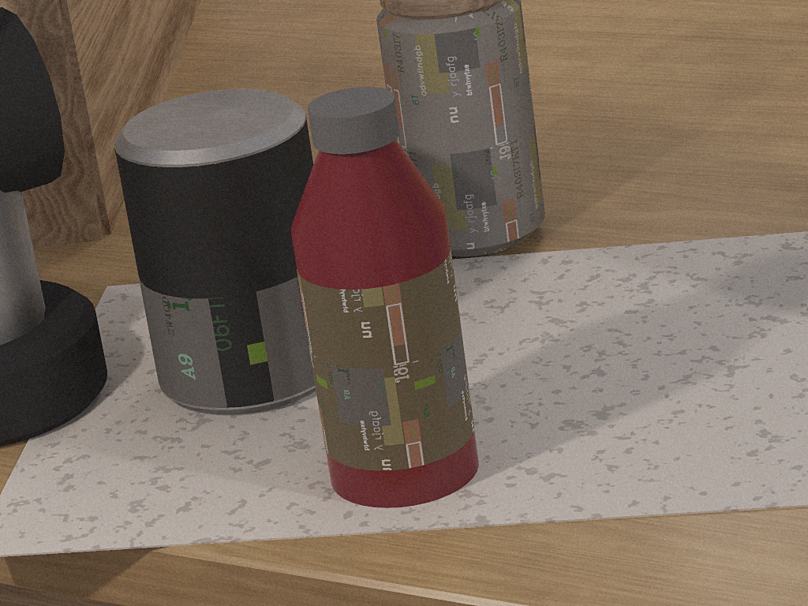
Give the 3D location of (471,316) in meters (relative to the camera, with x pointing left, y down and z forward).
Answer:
(-0.028, 0.005, 1.024)

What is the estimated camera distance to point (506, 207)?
1069mm

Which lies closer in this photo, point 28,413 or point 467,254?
point 28,413

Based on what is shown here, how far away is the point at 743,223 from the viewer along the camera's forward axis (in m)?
1.077

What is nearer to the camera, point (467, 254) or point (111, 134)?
point (467, 254)

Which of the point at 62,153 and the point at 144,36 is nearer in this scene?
the point at 62,153

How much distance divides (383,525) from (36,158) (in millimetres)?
203

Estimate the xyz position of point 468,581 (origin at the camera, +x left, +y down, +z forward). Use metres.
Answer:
(-0.021, 0.093, 0.831)

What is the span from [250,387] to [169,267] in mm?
56

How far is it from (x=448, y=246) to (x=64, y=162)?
327 millimetres

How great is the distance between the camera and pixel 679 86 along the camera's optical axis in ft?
4.091

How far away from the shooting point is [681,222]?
108.8 cm

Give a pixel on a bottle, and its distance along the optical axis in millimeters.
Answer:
[381, 311], 852 millimeters

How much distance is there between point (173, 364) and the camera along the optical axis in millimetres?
967

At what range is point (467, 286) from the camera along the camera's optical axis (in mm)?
1053

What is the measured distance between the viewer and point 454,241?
107.3cm

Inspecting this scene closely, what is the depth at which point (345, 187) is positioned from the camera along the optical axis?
0.844 meters

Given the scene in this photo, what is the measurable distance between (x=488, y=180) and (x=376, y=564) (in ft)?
0.849
